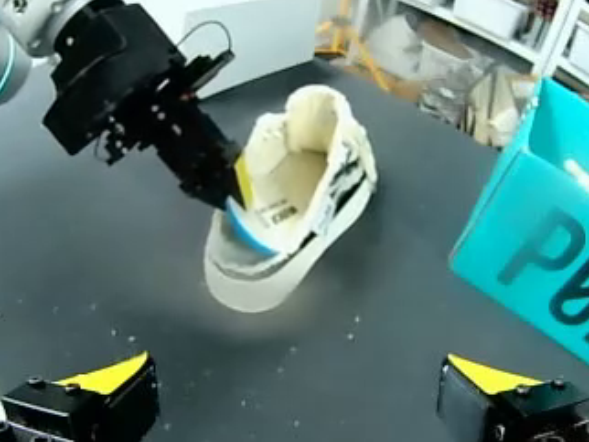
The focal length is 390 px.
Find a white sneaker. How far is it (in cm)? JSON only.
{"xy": [310, 165], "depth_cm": 34.3}
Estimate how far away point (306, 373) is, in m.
0.283
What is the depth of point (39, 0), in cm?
17.3
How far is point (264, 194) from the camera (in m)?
0.320
